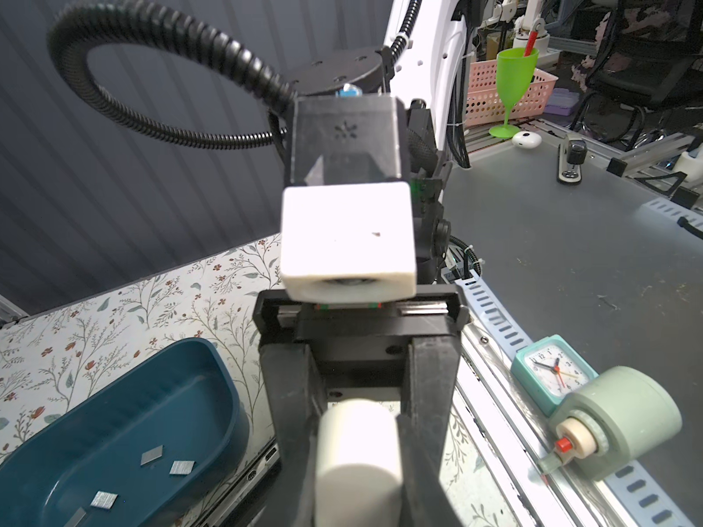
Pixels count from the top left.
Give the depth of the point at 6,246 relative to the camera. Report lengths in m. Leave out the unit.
0.551

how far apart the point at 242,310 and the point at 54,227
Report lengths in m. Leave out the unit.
0.400

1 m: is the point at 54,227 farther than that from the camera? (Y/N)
N

